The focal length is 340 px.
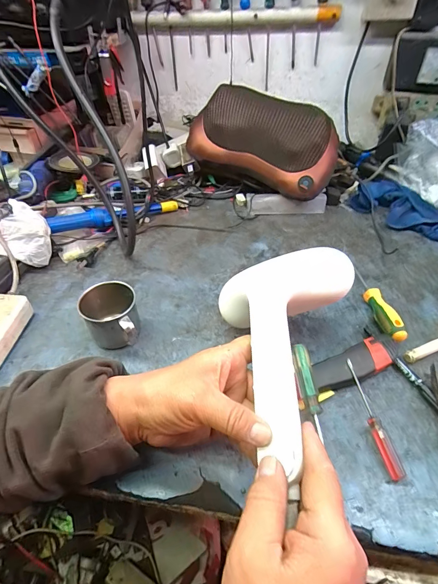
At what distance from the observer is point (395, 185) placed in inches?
26.96

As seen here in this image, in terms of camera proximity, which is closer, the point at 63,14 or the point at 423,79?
the point at 63,14

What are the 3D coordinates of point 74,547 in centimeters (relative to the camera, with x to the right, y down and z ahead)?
(-40.1, 70.9, 92.9)

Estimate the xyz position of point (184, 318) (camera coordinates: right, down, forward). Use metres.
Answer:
(-0.048, 0.037, 0.470)

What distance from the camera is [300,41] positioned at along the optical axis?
70.7 cm

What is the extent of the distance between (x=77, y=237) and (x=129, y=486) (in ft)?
1.438

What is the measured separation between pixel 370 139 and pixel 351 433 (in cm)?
72.2

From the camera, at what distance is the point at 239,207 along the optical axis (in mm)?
694

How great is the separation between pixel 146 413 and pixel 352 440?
21.6 centimetres

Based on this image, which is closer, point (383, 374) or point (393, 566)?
point (393, 566)

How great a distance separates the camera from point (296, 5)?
2.160 feet

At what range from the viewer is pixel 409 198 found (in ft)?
2.178

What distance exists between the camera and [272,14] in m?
0.666

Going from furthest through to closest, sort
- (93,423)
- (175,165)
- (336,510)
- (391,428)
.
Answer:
(175,165) → (391,428) → (93,423) → (336,510)

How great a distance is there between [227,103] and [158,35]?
0.262 m

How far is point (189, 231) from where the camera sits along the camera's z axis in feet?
2.095

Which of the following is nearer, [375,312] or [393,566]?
[393,566]

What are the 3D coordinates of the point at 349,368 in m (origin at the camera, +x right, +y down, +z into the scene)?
(0.148, 0.087, 0.380)

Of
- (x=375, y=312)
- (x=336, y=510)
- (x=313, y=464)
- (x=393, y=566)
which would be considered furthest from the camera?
(x=375, y=312)

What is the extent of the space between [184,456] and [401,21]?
0.833m

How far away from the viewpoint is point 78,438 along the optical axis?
266 mm

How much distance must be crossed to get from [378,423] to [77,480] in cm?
28.8

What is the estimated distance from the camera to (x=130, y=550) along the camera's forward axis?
92.6cm
